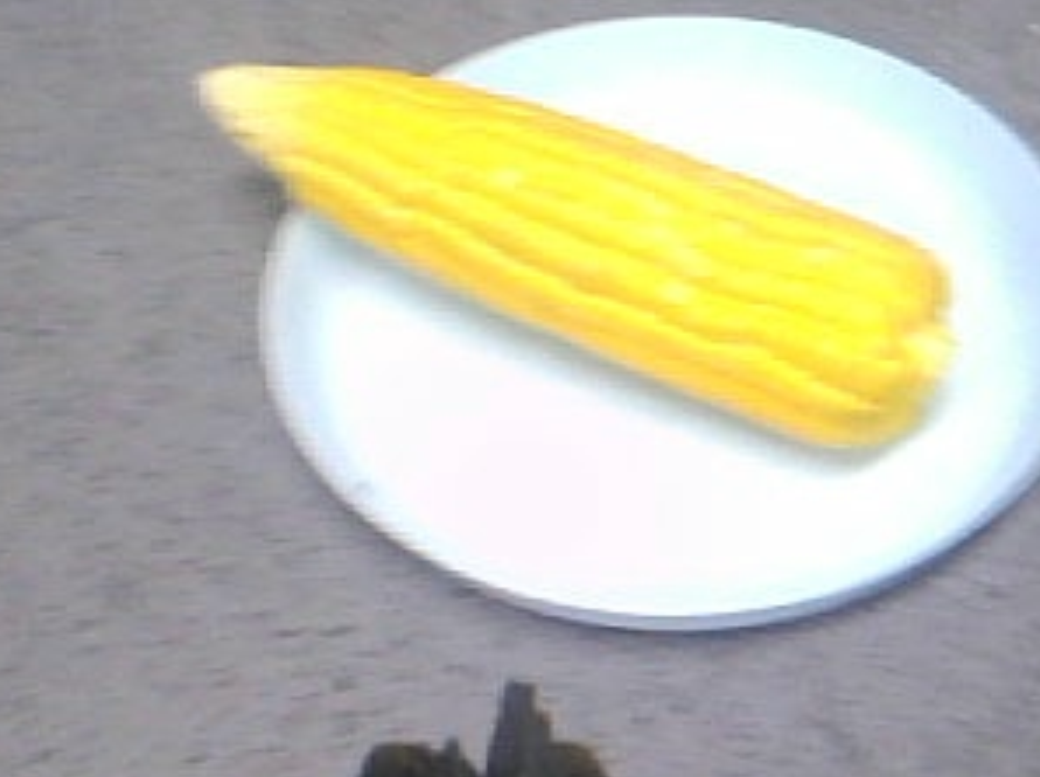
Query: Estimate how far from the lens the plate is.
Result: The camera is 0.378 m from the plate.
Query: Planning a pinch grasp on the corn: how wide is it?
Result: I'd put it at 0.044 m.
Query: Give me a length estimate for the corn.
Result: 0.186 m.
